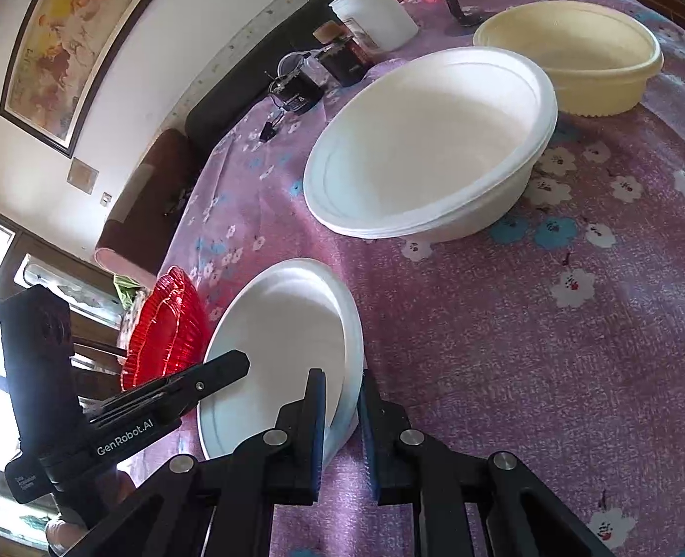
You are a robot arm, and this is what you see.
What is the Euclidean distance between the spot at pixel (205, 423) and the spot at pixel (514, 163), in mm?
Taking depth into account, the spot at pixel (205, 423) and the spot at pixel (514, 163) are 207mm apart.
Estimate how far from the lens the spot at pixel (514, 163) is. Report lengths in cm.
The spot at pixel (514, 163) has a depth from the camera of 9.0cm.
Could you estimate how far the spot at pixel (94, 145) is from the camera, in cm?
The depth of the spot at pixel (94, 145) is 156.4cm.
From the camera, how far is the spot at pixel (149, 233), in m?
The distance from the camera to the spot at pixel (149, 233) is 1.283m.
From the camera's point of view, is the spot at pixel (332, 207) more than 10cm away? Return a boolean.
true
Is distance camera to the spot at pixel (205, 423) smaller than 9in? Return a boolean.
true
